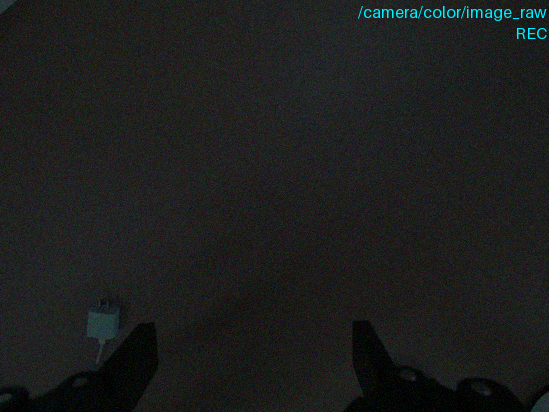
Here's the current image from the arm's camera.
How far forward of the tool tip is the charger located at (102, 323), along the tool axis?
12.9 inches
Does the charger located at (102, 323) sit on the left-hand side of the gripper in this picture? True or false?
true
